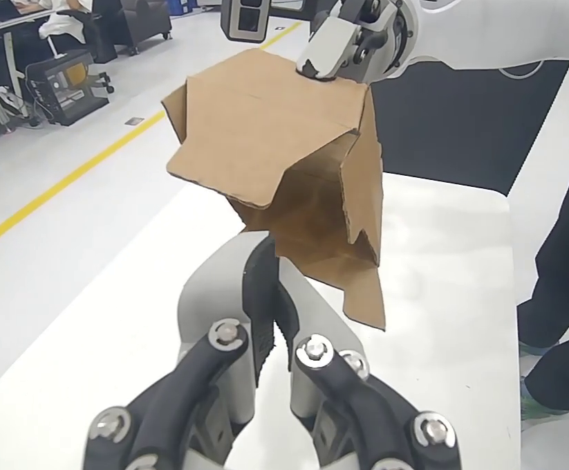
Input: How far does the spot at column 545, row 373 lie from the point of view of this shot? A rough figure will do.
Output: The spot at column 545, row 373 sits about 86 cm away.
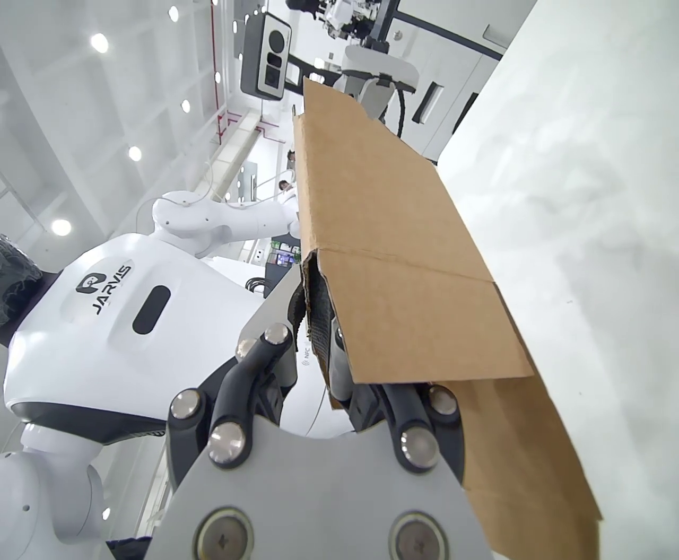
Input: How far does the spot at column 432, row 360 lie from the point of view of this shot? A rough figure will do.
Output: The spot at column 432, row 360 sits about 8 cm away.
